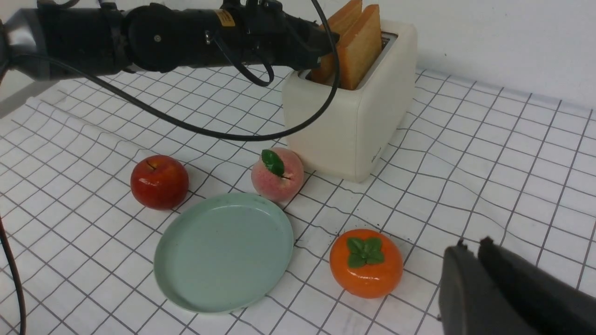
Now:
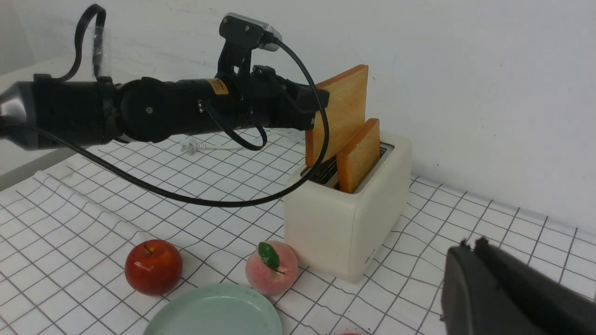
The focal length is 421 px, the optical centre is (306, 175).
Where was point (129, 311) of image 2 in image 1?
[141, 227]
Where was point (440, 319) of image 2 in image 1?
[449, 210]
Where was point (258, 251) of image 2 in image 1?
[261, 158]
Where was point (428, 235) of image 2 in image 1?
[435, 130]
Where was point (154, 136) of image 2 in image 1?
moved
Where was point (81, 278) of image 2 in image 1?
[90, 199]
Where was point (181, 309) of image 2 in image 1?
[193, 220]
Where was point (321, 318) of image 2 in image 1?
[331, 218]
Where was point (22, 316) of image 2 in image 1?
[39, 239]
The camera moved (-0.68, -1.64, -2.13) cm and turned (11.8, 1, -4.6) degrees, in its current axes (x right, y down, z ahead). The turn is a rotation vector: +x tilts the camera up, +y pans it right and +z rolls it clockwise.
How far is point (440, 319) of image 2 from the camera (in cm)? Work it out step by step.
In image 1: (449, 210)
Lens distortion: small
Without the rotation = (449, 210) rotated by (-11.8, -1, 4.6) degrees = (440, 311)
Disparity in y = 311 − 319 = -8 px, too small to triangulate
Estimated depth ≈ 59.1 cm
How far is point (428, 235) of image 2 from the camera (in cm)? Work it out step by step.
In image 1: (435, 130)
Lens distortion: small
Without the rotation = (435, 130) rotated by (-11.8, -1, 4.6) degrees = (427, 227)
Disparity in y = 227 − 235 = -8 px, too small to triangulate
Estimated depth ≈ 73.0 cm
